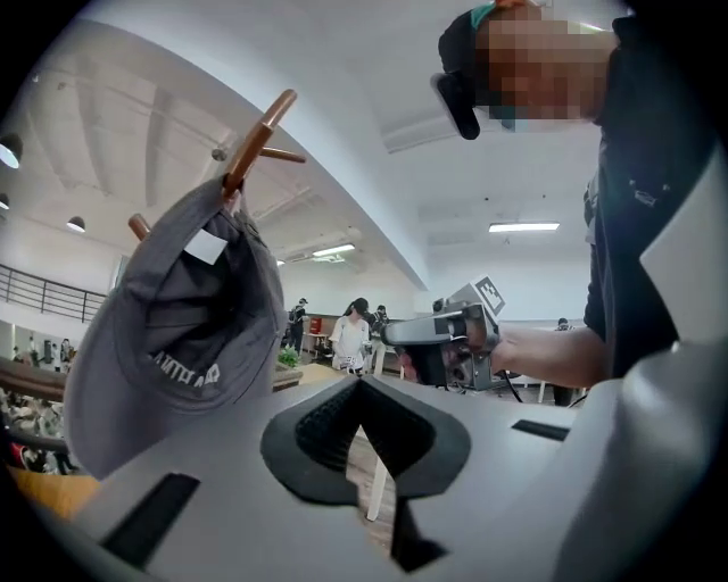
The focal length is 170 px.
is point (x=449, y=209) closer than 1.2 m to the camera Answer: No
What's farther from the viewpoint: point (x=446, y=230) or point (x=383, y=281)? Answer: Point (x=383, y=281)
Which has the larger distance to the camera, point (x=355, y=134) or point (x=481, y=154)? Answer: Point (x=481, y=154)
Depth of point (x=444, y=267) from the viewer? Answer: 3.46 m
